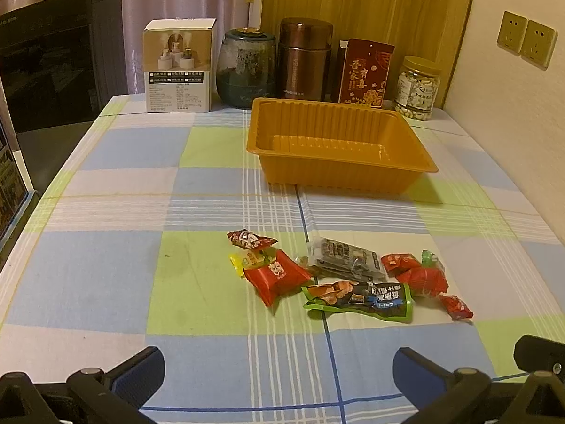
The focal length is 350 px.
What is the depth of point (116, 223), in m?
0.412
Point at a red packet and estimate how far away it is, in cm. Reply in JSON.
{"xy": [365, 73], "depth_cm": 65.6}
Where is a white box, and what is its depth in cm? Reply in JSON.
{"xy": [178, 64], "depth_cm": 57.0}
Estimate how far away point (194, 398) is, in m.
0.277
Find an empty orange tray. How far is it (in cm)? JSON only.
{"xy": [338, 127], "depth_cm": 59.6}
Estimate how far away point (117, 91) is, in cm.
84.0
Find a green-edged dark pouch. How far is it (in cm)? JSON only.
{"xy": [359, 301], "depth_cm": 34.2}
